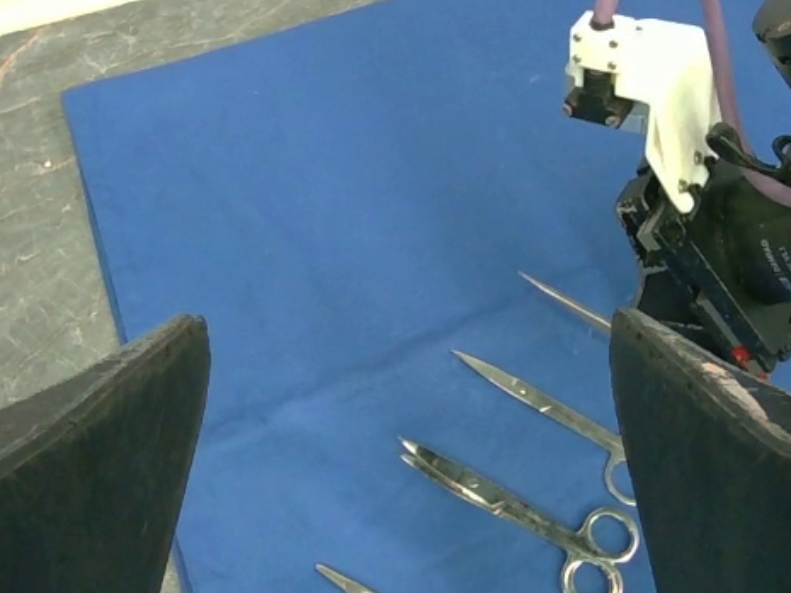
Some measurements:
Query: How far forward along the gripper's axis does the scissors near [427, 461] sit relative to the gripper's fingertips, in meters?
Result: ~0.083 m
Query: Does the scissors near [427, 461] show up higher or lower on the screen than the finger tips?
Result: lower
